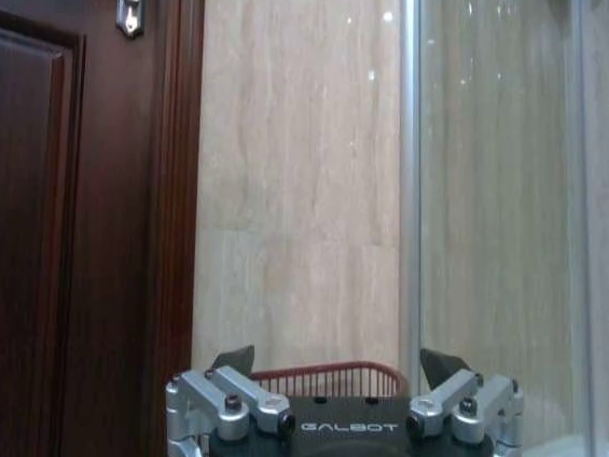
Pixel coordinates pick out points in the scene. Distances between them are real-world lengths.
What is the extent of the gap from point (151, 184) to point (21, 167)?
200mm

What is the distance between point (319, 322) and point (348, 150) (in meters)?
0.298

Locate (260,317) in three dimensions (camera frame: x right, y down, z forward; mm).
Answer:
(-83, 128, 679)

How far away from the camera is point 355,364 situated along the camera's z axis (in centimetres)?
74.5

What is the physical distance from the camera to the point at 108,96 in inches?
26.62

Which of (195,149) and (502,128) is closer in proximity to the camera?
(195,149)

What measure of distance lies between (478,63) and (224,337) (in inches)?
26.44

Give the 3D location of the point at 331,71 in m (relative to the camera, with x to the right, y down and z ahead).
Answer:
(0.063, -0.265, 0.793)

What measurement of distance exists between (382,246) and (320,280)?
0.586 ft

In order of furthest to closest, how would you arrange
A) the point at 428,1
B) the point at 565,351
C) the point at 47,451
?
the point at 428,1, the point at 47,451, the point at 565,351

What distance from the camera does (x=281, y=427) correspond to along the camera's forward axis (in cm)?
12.1

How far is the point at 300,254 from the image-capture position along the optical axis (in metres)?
0.727

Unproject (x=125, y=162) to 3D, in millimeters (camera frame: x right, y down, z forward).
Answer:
(-337, -94, 682)

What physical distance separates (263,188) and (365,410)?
0.593 meters

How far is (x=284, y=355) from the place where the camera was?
0.693 metres

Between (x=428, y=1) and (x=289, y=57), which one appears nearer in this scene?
(x=289, y=57)

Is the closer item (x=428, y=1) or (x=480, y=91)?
(x=480, y=91)

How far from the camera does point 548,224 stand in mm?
584

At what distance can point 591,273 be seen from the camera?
0.521 meters

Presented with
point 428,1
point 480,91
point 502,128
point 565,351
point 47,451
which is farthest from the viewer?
point 428,1

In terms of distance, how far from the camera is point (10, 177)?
1.985 feet

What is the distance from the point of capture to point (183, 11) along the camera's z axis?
0.638 metres

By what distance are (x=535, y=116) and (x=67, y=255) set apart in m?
0.857
